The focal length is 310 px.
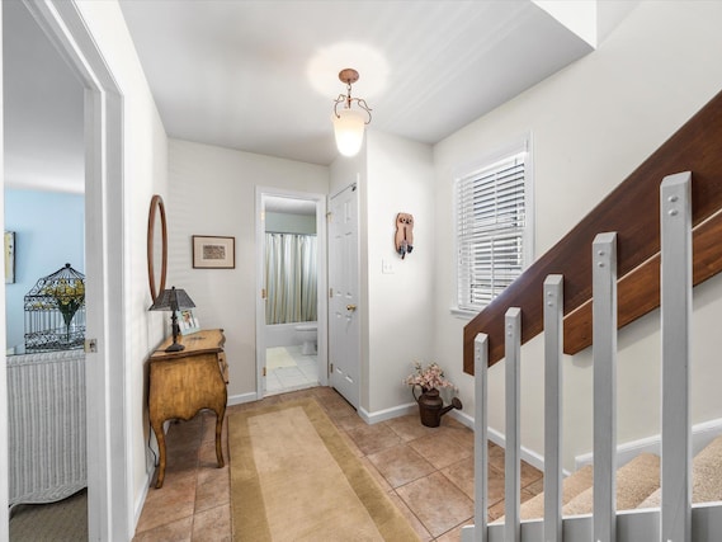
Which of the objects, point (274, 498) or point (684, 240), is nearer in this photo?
point (684, 240)

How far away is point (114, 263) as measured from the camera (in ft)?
4.56

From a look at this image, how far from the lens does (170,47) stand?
1.66 metres

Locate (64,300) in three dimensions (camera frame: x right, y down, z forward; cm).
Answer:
(-193, 19, 200)

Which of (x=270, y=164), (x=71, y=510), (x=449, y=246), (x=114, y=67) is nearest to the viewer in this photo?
(x=114, y=67)

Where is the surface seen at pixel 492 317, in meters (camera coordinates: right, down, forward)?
(0.36, 0.13, 0.85)

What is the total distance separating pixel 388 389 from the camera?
2.63m

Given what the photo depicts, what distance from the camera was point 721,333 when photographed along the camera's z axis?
4.20 feet

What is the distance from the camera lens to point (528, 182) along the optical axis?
203cm

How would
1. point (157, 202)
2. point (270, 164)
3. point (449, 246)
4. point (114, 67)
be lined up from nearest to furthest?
point (114, 67) < point (157, 202) < point (449, 246) < point (270, 164)

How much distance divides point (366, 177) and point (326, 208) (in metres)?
0.94

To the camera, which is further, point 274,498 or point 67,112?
point 67,112

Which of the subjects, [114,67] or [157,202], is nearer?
[114,67]

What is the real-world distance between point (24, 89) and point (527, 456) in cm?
398

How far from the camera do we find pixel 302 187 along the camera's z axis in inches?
129

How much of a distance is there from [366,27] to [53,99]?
219 cm

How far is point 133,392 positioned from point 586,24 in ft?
9.73

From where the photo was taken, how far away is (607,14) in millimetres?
1593

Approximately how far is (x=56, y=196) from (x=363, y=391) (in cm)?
491

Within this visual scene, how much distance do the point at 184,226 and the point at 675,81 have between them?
10.8 feet

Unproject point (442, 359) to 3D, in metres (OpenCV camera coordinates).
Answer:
(0.70, 0.77, 2.72)

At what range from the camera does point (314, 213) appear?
5.75 m

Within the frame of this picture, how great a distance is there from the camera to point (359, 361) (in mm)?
2687
